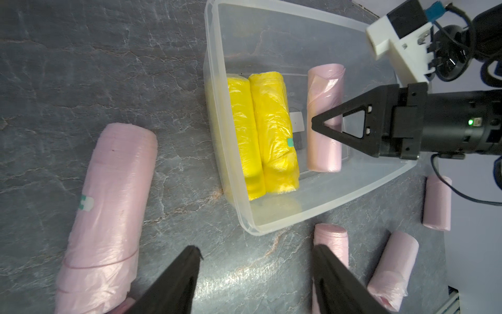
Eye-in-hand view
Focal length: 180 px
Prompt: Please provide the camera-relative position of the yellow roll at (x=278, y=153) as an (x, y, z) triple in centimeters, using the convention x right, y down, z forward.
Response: [3.1, -0.2, 20.7]

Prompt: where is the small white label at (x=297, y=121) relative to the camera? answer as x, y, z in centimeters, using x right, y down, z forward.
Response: [7.4, -5.1, 28.8]

